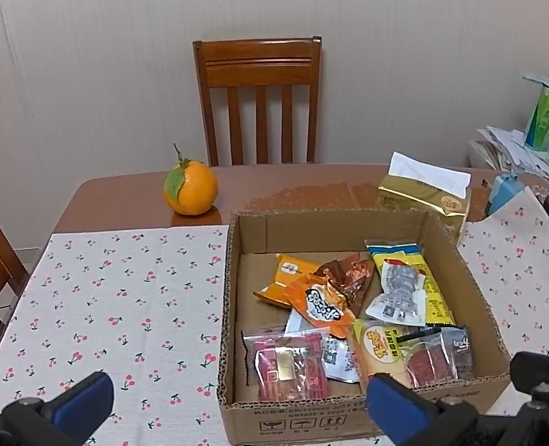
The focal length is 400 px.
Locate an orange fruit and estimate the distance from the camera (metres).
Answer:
(190, 189), 0.553 metres

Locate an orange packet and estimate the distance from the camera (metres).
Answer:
(320, 300), 0.391 metres

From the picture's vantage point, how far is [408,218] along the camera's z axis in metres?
0.484

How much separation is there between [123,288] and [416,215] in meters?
0.378

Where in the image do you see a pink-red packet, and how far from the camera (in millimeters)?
[288, 369], 318 millimeters

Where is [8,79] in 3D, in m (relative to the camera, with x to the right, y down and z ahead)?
(-0.923, -0.559, 1.123)

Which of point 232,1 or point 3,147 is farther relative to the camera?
point 3,147

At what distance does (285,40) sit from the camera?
1.129 metres

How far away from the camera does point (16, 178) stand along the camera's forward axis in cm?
136.7

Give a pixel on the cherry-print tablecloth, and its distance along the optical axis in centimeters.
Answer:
[117, 297], 45.2 centimeters

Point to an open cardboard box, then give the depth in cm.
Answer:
(330, 225), 48.3 cm

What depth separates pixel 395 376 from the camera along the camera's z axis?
1.059 feet

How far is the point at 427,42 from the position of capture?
1190mm

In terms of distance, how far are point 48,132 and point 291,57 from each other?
89.7 centimetres

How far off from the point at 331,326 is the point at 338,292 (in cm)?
4.2

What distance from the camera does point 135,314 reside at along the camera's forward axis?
0.431 metres

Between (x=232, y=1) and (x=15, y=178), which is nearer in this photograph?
(x=232, y=1)

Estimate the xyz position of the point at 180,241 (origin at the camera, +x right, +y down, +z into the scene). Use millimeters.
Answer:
(-129, 24, 537)

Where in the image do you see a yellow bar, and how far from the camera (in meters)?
(432, 292), 0.420 meters

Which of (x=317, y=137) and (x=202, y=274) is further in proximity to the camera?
(x=317, y=137)

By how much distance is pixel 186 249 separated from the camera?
525 millimetres

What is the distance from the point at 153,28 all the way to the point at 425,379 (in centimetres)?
121.5

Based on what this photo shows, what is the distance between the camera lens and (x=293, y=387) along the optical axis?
31.2 centimetres
